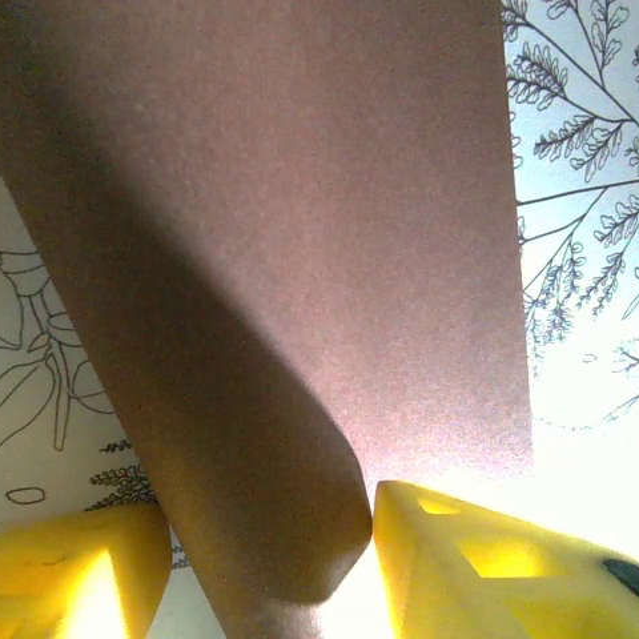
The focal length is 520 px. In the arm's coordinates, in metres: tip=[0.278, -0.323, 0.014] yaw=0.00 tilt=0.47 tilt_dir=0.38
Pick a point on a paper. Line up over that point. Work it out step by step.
Paper: pixel (354, 199)
Where the gripper would land: (262, 510)
Error right in the picture: about 0.017 m
Error up in the picture: about 0.054 m
Picture right, in the arm's axes = (cos(yaw), sin(yaw)) = (cos(0.00), sin(0.00)) = (1.000, 0.000)
Picture up, in the arm's axes = (-sin(yaw), cos(yaw)) = (0.000, 1.000)
Move = error right * picture right + error up * picture up = 0.017 * (1.000, 0.000) + 0.054 * (0.000, 1.000) = (0.017, 0.054) m
Goal = tip + move = (0.278, -0.323) + (0.017, 0.054) = (0.295, -0.269) m
Distance to move = sqrt(0.017^2 + 0.054^2) = 0.057 m
Lined up before the move (within 0.02 m)? 0.057 >= 0.02, so no
